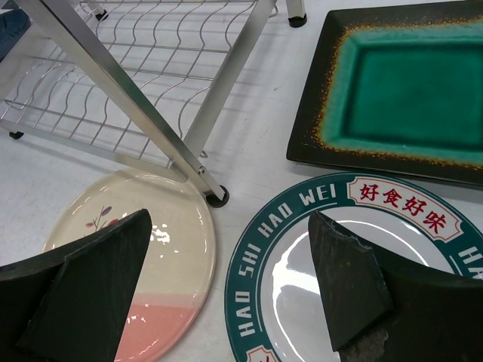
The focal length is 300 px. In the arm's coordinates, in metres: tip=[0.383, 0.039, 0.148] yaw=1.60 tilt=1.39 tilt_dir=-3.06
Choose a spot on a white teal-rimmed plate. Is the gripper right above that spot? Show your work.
White teal-rimmed plate: at (274, 309)
Going straight down, the gripper lands at: (275, 269)
Error right in the image: about -0.003 m
Error up in the image: about -0.032 m
Image right, in the arm's axes = (cos(yaw), sin(yaw)) = (cos(1.60), sin(1.60)) = (-0.029, 1.000)
Image up, in the arm's axes = (-sin(yaw), cos(yaw)) = (-1.000, -0.029)
Move = error right * image right + error up * image up = -0.003 * (-0.029, 1.000) + (-0.032) * (-1.000, -0.029) = (0.032, -0.002) m
Target = tip + move = (0.383, 0.039) + (0.032, -0.002) = (0.415, 0.037) m
Length of the move = sqrt(0.032^2 + (-0.002)^2) = 0.032 m
Lined up (within 0.02 m)? 0.032 >= 0.02, so no
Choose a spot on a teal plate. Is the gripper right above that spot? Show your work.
Teal plate: at (391, 102)
Going straight down, the gripper lands at: (275, 269)
Error right in the image: about 0.122 m
Error up in the image: about 0.149 m
Image right, in the arm's axes = (cos(yaw), sin(yaw)) = (cos(1.60), sin(1.60)) = (-0.029, 1.000)
Image up, in the arm's axes = (-sin(yaw), cos(yaw)) = (-1.000, -0.029)
Move = error right * image right + error up * image up = 0.122 * (-0.029, 1.000) + 0.149 * (-1.000, -0.029) = (-0.153, 0.118) m
Target = tip + move = (0.383, 0.039) + (-0.153, 0.118) = (0.230, 0.157) m
Length of the move = sqrt((-0.153)^2 + 0.118^2) = 0.193 m
Lined up (within 0.02 m)? 0.193 >= 0.02, so no
